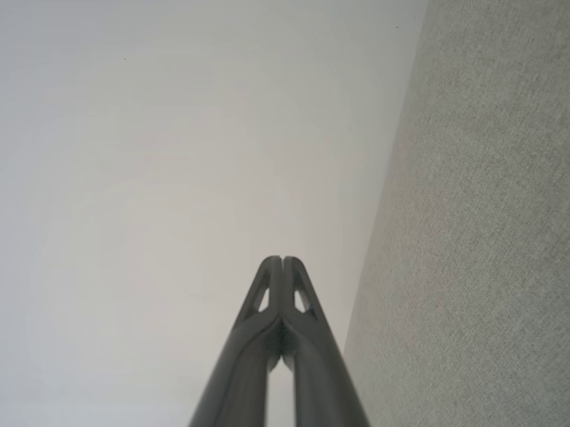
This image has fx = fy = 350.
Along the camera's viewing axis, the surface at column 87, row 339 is 71 centimeters out.
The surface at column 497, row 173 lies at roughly 19 centimeters from the camera.
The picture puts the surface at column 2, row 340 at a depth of 69 centimeters.
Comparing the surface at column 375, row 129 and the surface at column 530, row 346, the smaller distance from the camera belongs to the surface at column 530, row 346.
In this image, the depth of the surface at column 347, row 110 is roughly 55 centimeters.
